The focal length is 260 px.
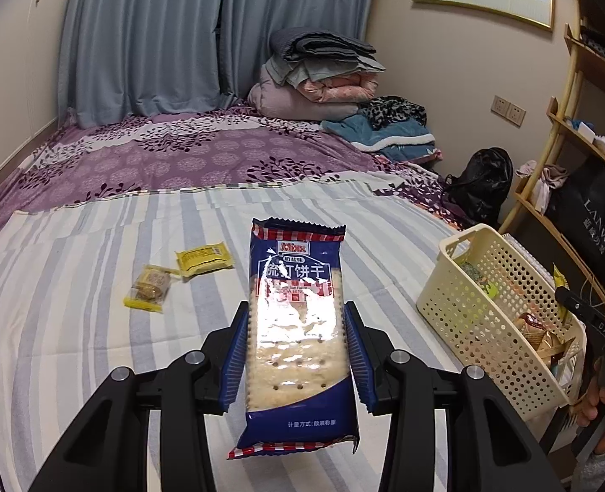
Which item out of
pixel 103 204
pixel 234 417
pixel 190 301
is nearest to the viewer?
pixel 234 417

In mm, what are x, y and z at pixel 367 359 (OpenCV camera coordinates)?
(22, 38, 80)

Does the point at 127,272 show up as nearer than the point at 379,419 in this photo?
No

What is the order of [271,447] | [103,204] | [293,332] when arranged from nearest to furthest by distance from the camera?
1. [271,447]
2. [293,332]
3. [103,204]

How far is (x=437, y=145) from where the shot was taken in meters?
1.17

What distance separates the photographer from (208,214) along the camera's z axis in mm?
458

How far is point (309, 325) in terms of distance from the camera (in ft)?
0.36

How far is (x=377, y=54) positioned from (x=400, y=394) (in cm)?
188.4

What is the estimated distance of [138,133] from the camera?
0.88m

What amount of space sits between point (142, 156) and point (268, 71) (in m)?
0.90

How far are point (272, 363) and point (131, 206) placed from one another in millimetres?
599

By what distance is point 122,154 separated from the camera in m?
0.73

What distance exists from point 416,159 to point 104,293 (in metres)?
1.30

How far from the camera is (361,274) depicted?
37.7 centimetres

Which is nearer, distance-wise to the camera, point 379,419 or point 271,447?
point 271,447

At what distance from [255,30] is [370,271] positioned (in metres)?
1.49

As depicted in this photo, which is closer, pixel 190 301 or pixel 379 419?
pixel 379 419

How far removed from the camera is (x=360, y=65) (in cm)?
107.6

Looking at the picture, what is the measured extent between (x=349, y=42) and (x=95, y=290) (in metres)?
1.43

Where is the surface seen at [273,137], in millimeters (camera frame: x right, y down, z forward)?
(-123, -466, 1041)

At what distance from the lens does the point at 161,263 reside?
1.097 feet

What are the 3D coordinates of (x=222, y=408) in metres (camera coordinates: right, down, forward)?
(-0.023, 0.048, 0.063)

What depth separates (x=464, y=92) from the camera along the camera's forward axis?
91.6 centimetres
